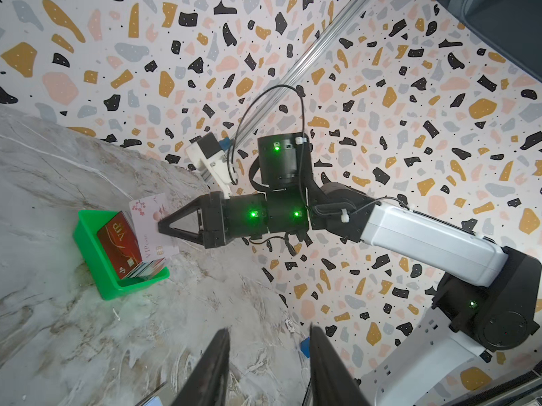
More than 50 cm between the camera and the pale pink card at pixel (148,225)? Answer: Nope.
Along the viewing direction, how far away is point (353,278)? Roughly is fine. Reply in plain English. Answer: Maybe 73 cm.
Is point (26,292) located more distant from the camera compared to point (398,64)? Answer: Nope.
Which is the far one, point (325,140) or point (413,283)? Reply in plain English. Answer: Point (325,140), it's more distant.
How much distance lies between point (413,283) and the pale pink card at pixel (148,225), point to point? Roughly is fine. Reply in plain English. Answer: That's roughly 73 cm.
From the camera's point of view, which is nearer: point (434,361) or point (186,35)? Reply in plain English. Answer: Point (434,361).
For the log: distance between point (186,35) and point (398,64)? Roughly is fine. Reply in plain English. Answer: Roughly 65 cm in a straight line.
